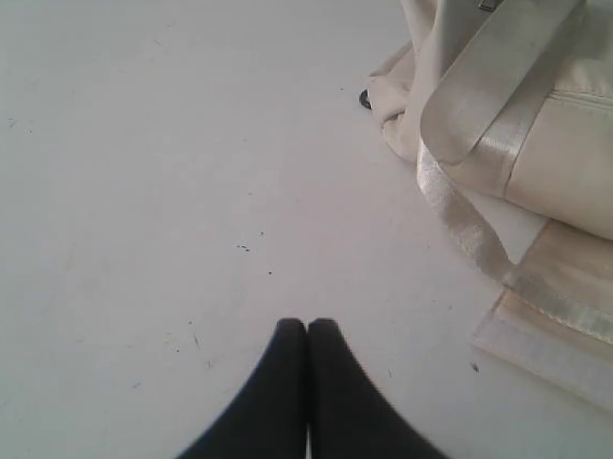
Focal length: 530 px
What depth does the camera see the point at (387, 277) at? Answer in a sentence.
The picture puts the point at (387, 277) at a depth of 29.8 cm.
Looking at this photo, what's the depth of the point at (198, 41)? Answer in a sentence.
Along the camera's viewing axis, the point at (198, 41) is 53.5 cm out.
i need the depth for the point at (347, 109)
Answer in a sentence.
The distance between the lens and the point at (347, 109) is 43.1 cm.
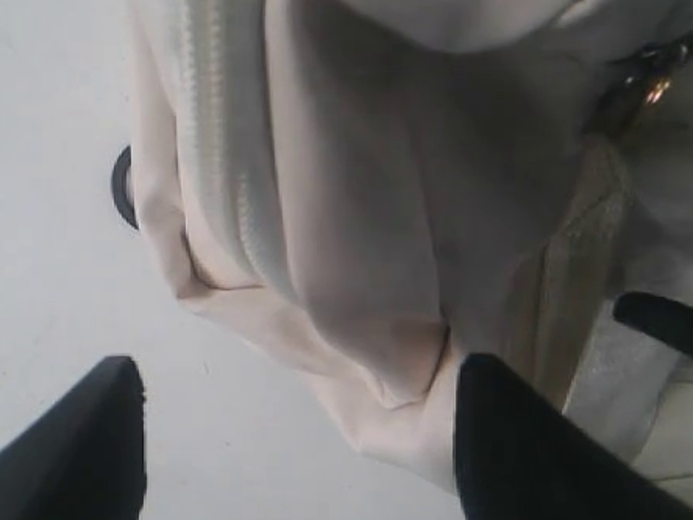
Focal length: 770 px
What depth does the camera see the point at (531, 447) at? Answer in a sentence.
The picture puts the point at (531, 447) at a depth of 9.9 cm.
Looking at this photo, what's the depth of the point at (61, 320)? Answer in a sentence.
Along the camera's viewing axis, the point at (61, 320) is 25.6 cm out.
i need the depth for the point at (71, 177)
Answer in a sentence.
The distance between the lens and the point at (71, 177) is 25.0 cm.
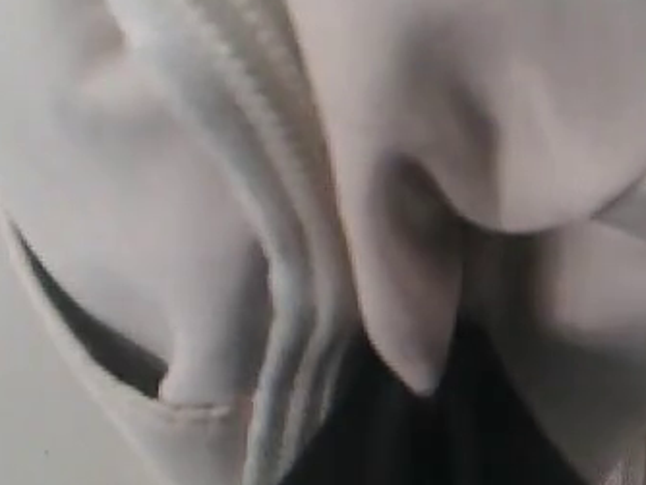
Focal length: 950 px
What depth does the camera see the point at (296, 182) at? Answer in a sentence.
The picture puts the point at (296, 182) at a depth of 11.0 cm.
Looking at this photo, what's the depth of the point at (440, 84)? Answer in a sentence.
Along the camera's viewing axis, the point at (440, 84) is 10.3 cm out.
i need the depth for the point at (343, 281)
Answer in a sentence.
The distance between the lens and the point at (343, 281) is 11.3 cm.
